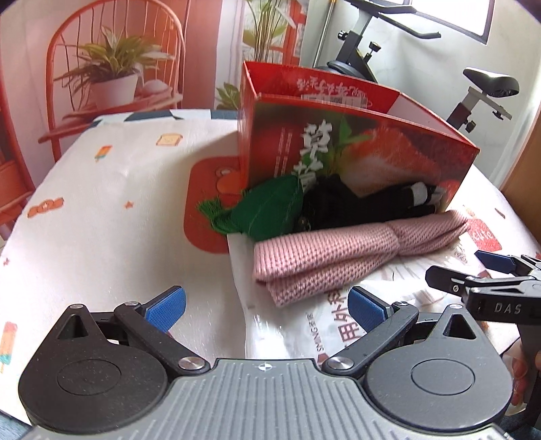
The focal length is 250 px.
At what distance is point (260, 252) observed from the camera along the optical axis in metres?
0.19

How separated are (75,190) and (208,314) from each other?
25.6cm

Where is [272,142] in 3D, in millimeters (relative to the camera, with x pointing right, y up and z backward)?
(6, 77, -219)

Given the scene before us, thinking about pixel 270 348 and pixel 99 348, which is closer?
pixel 99 348

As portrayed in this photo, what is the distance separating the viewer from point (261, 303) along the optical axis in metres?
0.19

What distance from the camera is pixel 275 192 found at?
219 mm

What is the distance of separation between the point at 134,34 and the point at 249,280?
2.293 ft

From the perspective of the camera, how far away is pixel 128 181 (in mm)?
293

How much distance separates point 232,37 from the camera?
2.093 ft

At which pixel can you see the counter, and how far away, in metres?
(101,210), 0.251 metres

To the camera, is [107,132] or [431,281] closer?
[431,281]

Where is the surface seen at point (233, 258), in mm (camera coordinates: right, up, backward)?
(-29, -27, -225)

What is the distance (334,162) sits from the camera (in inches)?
9.47

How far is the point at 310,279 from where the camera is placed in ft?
0.59

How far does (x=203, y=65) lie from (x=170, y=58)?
0.382 ft

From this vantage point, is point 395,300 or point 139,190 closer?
point 395,300

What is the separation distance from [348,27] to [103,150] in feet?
4.70

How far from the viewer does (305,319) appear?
0.18 m
